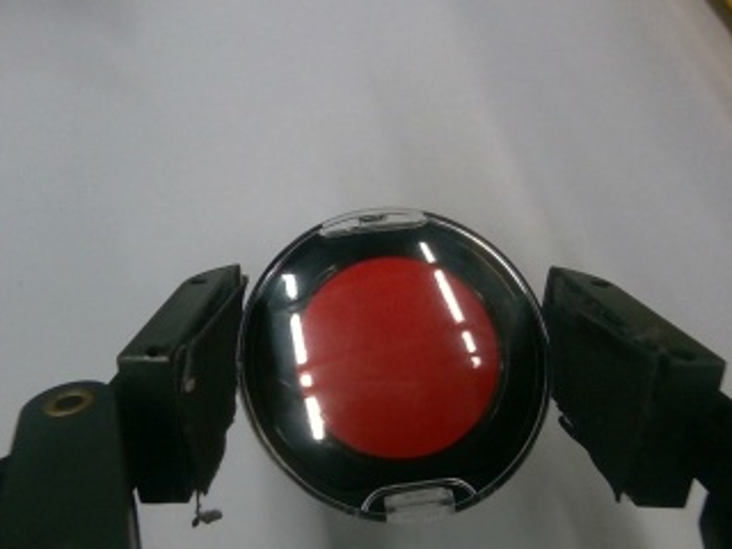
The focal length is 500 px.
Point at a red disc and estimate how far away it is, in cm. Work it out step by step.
Position in the image: (399, 360)
Edges: (297, 366), (498, 348)
Size in the image = √((498 − 297)² + (366 − 348)²) = 202 px
Real size ≈ 3.3 cm
Depth = focal length × real size / size in the image = 500 × 3.3 / 202 = 8.2 cm
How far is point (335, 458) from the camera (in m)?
0.077
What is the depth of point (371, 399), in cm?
8.0
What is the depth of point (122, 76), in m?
0.206
